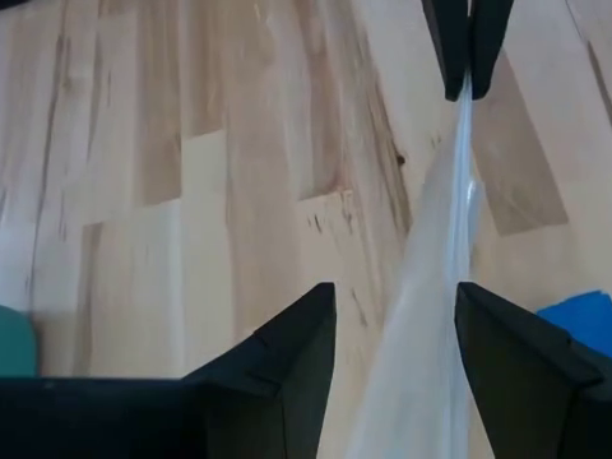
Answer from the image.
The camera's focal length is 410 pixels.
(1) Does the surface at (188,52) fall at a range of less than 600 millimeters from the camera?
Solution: yep
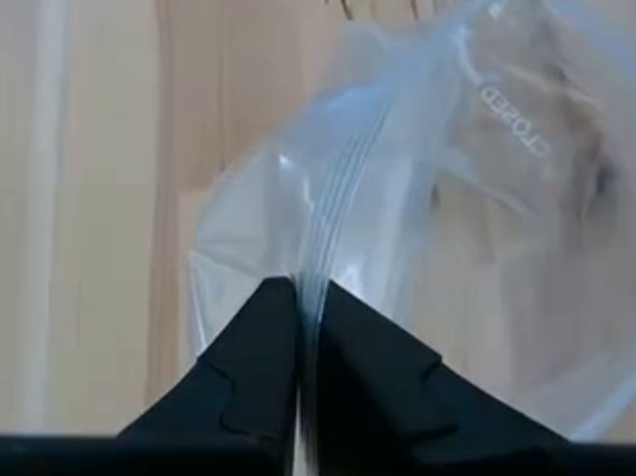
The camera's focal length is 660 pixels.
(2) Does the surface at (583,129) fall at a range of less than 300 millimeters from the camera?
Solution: yep
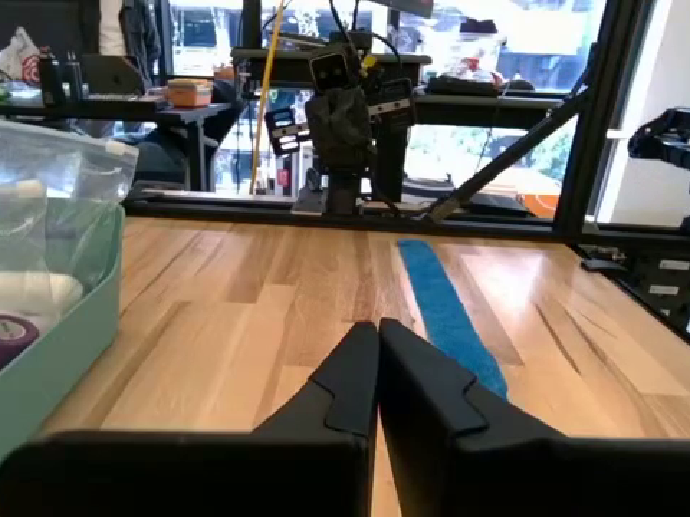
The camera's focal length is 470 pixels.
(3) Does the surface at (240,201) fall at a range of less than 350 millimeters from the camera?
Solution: nope
